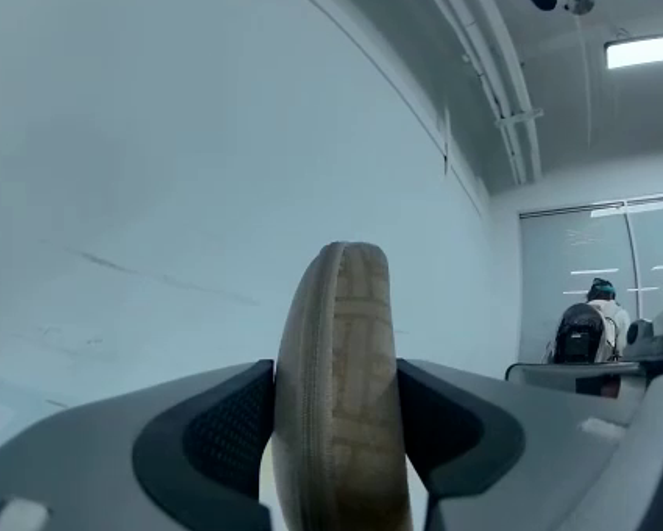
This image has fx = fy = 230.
### I wonder if the surface at (152, 146) is further away from the camera than the surface at (456, 96).
A. Yes
B. No
B. No

### Judging from the image, how far is the surface at (255, 130) from the surface at (456, 96)?
A. 42.3 centimeters
B. 218.4 centimeters
C. 126.3 centimeters
D. 73.1 centimeters
B. 218.4 centimeters

### I want the one farther from the camera, the surface at (120, 186) or the surface at (255, 130).
A. the surface at (255, 130)
B. the surface at (120, 186)
A. the surface at (255, 130)

### From the viewpoint of this shot, is the surface at (147, 178) under 19 centimeters away?
A. Yes
B. No
B. No

### Say the depth of the surface at (417, 310).
A. 187.9 centimeters
B. 92.5 centimeters
B. 92.5 centimeters

### How far away does the surface at (292, 174) sit from the point where this was shot?
A. 33.9 centimeters
B. 54.3 centimeters
B. 54.3 centimeters

